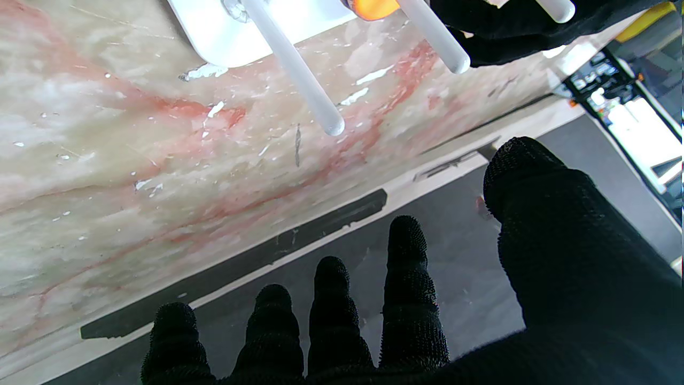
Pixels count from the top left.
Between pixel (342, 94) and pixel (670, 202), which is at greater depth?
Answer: Pixel (670, 202) is farther.
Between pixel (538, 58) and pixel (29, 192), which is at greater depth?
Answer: Pixel (538, 58) is farther.
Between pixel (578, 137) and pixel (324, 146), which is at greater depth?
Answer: Pixel (578, 137) is farther.
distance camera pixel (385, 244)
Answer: It's 59.0 cm away.
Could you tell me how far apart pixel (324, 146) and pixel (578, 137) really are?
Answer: Around 79.4 cm.
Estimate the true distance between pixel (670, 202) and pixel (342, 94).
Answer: Best guess: 100.0 cm.
